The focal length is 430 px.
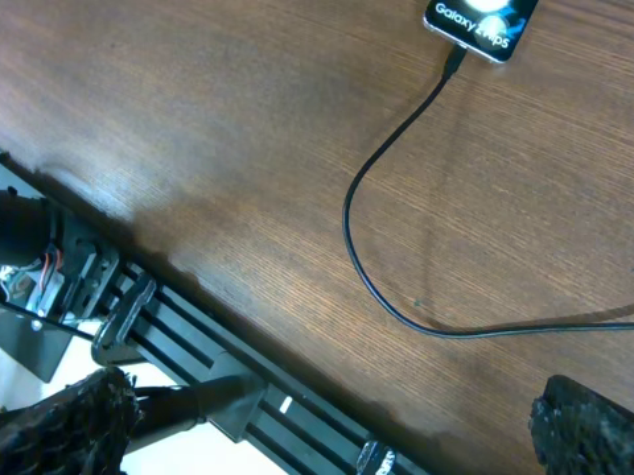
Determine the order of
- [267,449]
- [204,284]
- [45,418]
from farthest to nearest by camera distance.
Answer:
1. [204,284]
2. [267,449]
3. [45,418]

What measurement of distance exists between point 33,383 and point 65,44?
0.360 meters

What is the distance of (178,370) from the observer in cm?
34.8

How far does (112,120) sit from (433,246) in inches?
13.45

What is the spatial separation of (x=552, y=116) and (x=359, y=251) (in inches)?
6.62

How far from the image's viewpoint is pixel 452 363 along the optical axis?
0.292 m

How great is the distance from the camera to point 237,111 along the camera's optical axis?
1.276 ft

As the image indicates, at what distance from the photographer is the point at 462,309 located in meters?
0.295

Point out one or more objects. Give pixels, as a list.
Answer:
- cable (357,264)

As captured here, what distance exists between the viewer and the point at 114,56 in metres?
0.455

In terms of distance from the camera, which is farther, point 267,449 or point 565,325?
point 267,449

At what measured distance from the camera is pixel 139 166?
0.419m

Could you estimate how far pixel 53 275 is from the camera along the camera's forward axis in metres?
0.378

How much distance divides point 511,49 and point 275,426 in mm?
329

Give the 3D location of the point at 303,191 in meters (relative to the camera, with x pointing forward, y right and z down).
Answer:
(0.353, -0.011, -0.037)

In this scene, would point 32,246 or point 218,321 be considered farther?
point 32,246

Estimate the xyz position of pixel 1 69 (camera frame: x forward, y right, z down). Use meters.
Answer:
(0.515, -0.368, -0.197)

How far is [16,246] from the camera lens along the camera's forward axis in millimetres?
363
